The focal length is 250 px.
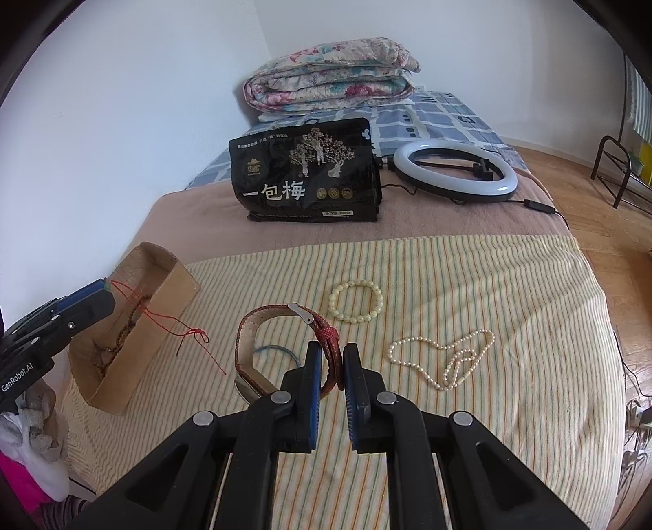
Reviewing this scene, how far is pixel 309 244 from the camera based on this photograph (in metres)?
0.358

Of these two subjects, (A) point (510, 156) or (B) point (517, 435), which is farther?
(A) point (510, 156)

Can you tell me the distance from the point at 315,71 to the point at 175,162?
0.661 metres

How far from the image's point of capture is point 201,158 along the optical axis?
0.753 m

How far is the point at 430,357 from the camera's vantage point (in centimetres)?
22.4

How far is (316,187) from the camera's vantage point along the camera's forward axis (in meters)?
0.350

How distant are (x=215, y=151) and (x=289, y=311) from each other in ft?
3.170

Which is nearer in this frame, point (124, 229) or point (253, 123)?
point (124, 229)

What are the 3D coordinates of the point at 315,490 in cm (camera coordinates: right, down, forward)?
(-1.1, 18.5, 16.8)

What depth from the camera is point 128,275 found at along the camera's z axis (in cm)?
35.9

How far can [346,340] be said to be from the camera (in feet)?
0.836

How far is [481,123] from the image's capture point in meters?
0.640

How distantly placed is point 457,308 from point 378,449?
0.221 meters

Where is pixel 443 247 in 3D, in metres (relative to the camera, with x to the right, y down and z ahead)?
(0.153, -0.048, 0.304)

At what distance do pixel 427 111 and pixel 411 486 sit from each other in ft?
3.531

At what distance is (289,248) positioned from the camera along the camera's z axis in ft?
1.152

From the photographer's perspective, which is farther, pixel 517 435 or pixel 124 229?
pixel 124 229
